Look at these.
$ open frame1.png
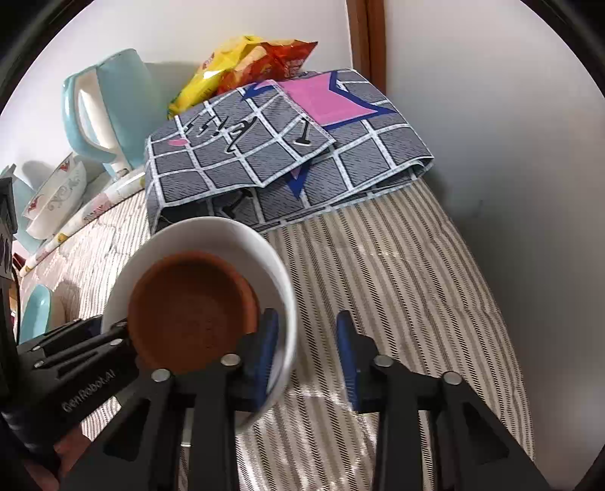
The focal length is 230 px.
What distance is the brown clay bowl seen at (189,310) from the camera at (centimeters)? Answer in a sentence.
In this image, the depth of the brown clay bowl seen at (189,310) is roughly 11.5 cm.

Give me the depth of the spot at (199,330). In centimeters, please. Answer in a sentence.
The range from the camera to the spot at (199,330) is 11.0 cm.

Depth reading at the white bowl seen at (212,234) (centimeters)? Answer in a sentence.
The camera depth at the white bowl seen at (212,234) is 12.8 cm.

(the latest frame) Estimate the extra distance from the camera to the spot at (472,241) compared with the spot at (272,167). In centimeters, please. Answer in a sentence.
Relative to the spot at (272,167), the spot at (472,241) is further back by 10.8 cm.

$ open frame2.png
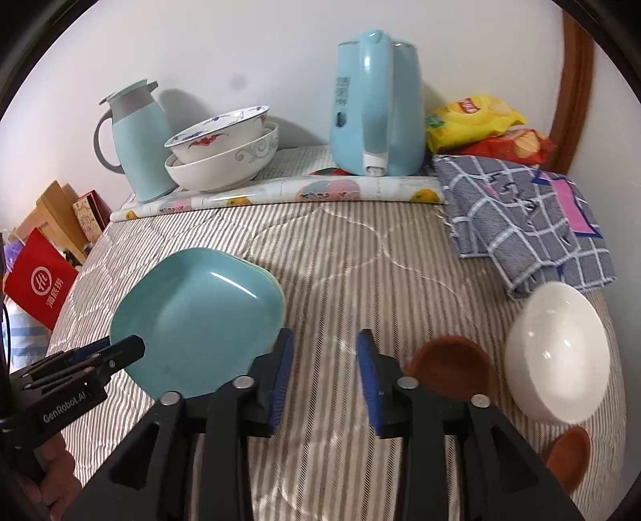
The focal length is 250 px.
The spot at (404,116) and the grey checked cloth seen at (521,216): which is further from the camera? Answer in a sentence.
In terms of distance to the camera, between the spot at (404,116) and the grey checked cloth seen at (521,216) the larger belongs to the spot at (404,116).

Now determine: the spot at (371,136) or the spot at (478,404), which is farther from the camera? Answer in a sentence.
From the camera's viewpoint, the farther of the spot at (371,136) and the spot at (478,404) is the spot at (371,136).

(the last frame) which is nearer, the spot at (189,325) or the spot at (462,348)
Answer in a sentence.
Of the spot at (189,325) and the spot at (462,348), the camera is closer to the spot at (462,348).

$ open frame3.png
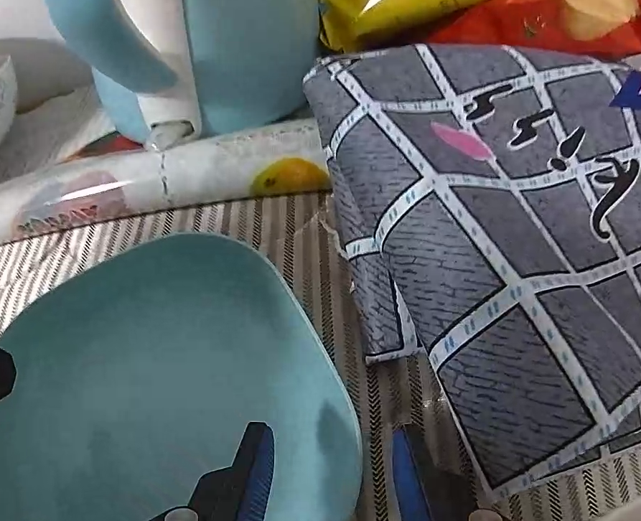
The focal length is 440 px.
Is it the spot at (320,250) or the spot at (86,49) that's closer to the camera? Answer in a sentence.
Between the spot at (320,250) and the spot at (86,49), the one closer to the camera is the spot at (86,49).

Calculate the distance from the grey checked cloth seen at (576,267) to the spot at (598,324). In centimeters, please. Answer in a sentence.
The vector from the grey checked cloth seen at (576,267) to the spot at (598,324) has a length of 3.0 cm.

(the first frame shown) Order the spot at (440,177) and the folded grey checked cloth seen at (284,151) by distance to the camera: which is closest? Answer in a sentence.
For the spot at (440,177) versus the folded grey checked cloth seen at (284,151), closer to the camera is the folded grey checked cloth seen at (284,151).

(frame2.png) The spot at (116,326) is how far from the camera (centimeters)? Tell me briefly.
The spot at (116,326) sits 15.9 cm from the camera.

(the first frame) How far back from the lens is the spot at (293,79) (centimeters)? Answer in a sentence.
The camera is separated from the spot at (293,79) by 20.4 cm.

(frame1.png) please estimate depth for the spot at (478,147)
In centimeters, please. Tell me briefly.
The camera depth at the spot at (478,147) is 21.3 cm.

